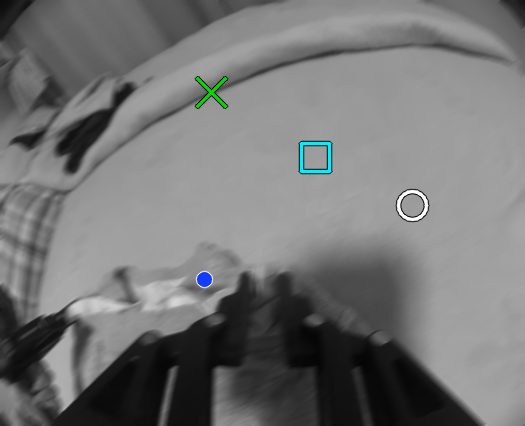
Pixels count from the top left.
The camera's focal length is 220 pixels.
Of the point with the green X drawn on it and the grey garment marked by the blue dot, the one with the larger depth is the point with the green X drawn on it.
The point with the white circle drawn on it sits 146 millimetres from the camera.
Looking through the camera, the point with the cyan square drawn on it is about 207 millimetres away.
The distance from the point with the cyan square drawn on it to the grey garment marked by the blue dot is 155 millimetres.
